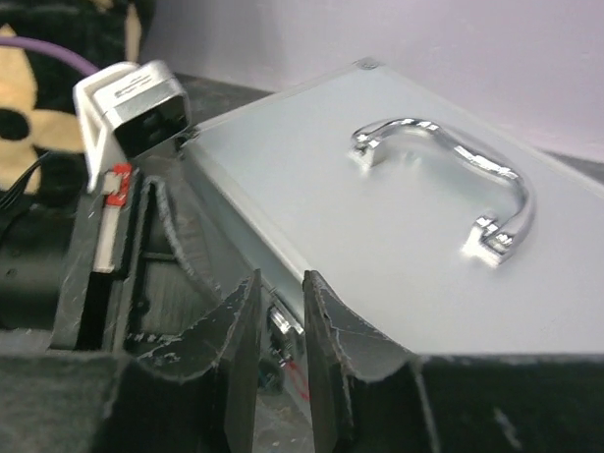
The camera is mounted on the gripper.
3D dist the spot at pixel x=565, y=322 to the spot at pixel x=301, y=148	14.7 cm
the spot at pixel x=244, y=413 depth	8.8 cm
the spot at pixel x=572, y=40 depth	43.5 cm
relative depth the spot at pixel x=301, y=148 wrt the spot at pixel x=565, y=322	6.9 cm
